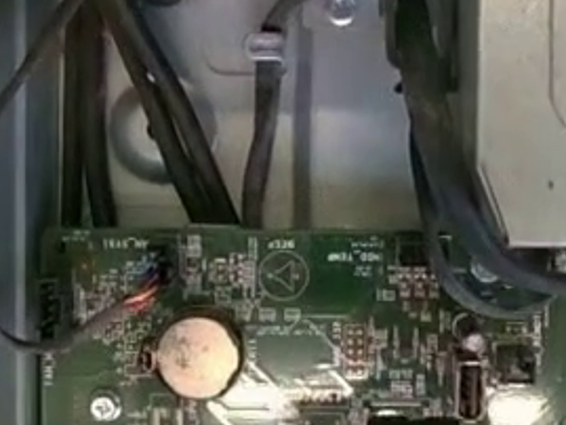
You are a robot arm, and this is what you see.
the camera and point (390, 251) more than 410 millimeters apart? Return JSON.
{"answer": false}
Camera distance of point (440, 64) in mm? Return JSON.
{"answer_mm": 135}
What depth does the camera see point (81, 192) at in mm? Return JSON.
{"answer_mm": 224}
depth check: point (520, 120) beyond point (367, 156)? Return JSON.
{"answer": false}
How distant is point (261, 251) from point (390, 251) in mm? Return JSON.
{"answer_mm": 31}
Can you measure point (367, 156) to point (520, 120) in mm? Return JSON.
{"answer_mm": 98}
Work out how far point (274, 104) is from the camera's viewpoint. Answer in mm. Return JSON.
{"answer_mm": 218}
